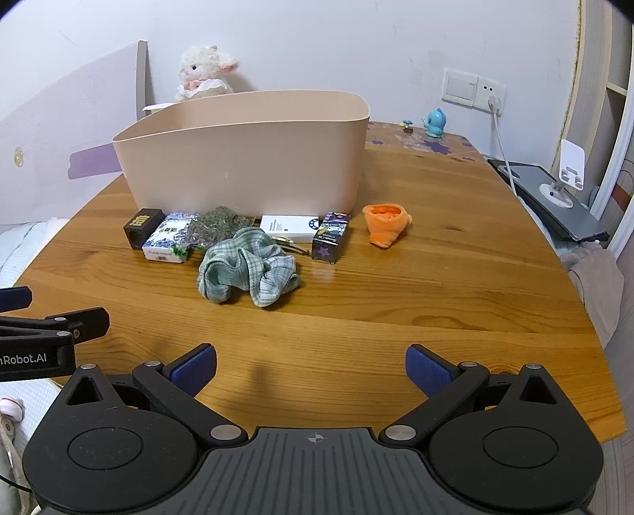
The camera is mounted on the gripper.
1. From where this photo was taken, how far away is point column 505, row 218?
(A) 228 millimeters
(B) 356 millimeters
B
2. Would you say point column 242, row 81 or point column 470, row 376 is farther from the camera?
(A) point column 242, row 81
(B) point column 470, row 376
A
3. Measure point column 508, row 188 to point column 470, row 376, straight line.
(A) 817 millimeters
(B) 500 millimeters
B
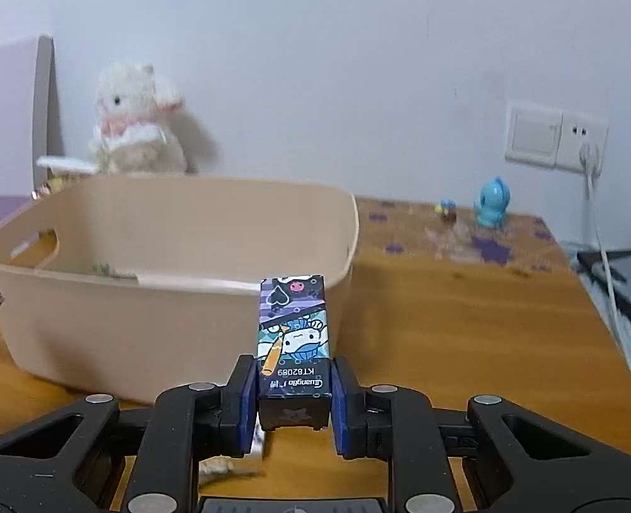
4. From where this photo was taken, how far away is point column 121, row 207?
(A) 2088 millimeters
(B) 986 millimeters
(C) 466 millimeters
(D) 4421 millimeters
C
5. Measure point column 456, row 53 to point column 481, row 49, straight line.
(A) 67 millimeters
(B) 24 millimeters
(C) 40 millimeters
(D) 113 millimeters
C
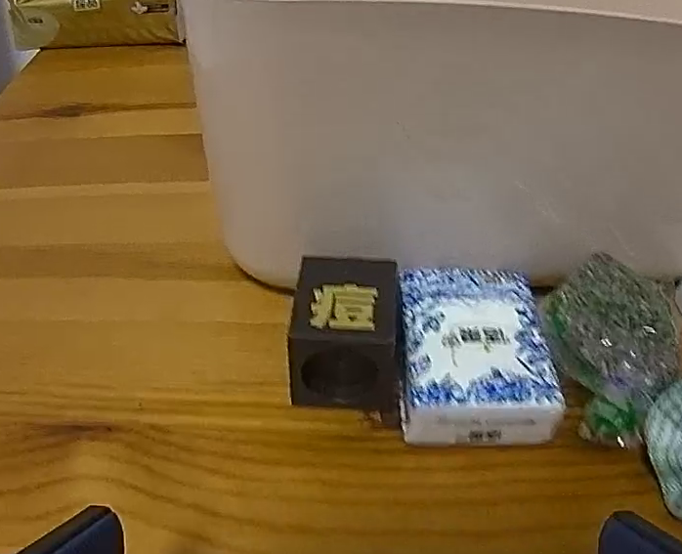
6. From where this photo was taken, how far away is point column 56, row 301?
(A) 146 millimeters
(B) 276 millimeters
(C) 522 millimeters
B
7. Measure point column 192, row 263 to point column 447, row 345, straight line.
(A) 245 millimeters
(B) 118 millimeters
B
